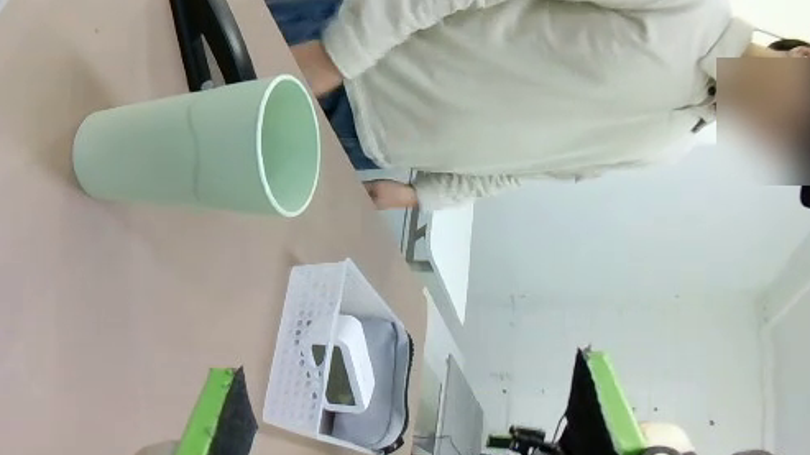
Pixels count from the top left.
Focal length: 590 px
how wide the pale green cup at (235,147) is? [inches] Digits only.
2.8
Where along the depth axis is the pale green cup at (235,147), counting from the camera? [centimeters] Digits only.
32.6
